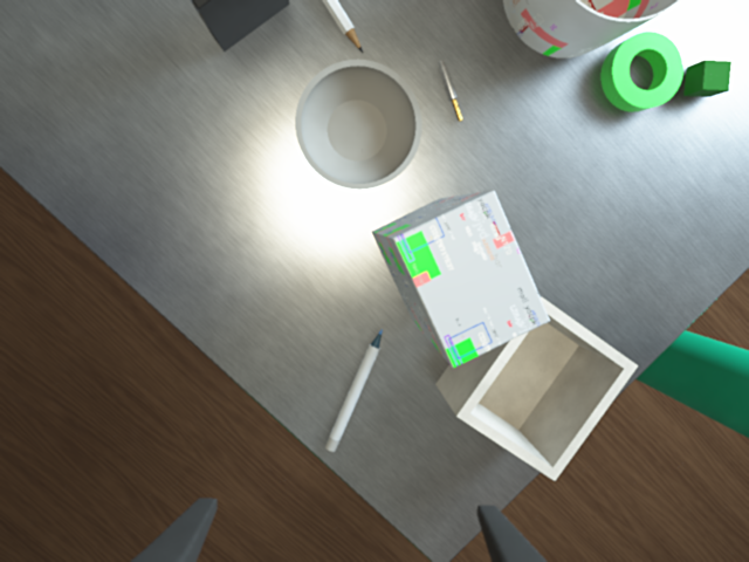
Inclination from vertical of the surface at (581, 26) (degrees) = 1 deg
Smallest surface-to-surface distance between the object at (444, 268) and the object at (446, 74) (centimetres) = 6 cm
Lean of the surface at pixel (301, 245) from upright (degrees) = 90 deg
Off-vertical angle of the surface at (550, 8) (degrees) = 1 deg
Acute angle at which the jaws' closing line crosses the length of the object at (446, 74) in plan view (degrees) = 67 deg
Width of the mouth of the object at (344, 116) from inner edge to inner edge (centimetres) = 9 cm
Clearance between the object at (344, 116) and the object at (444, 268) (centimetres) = 3 cm
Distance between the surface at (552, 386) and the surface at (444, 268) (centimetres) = 22 cm
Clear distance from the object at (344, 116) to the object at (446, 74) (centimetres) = 4 cm
